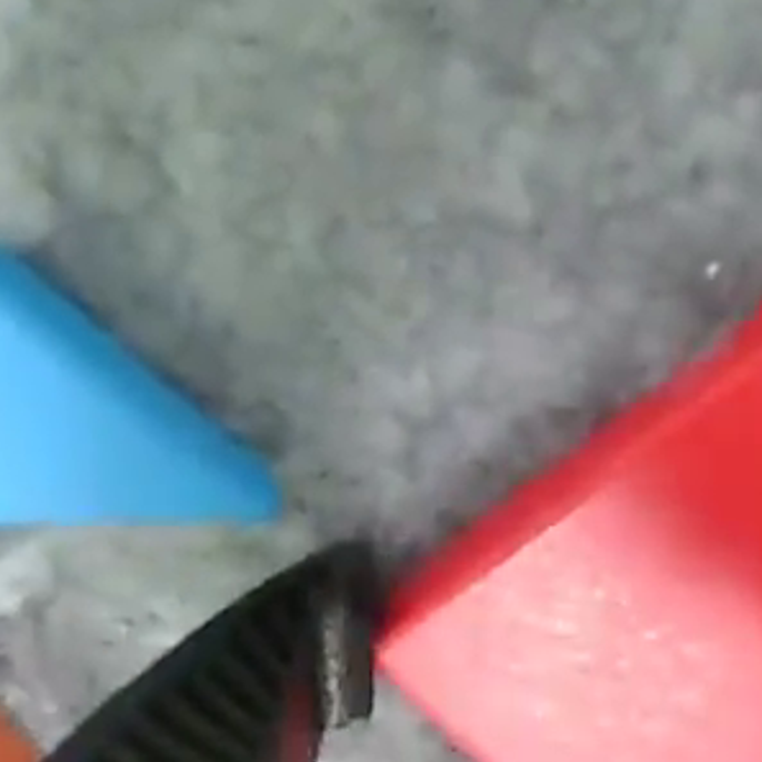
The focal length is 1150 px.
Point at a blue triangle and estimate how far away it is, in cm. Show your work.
Location: (3, 416)
Edge pixels: (5, 250), (5, 524)
Size in pixels = 524 - 250 = 274 px
Actual size ~ 2.4 cm
Distance = focal length * actual size / size in pixels = 1150 * 2.4 / 274 = 10.1 cm
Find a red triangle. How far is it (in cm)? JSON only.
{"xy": [701, 609], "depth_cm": 10.6}
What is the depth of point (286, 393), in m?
0.106
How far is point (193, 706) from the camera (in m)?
0.096
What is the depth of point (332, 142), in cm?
9.6
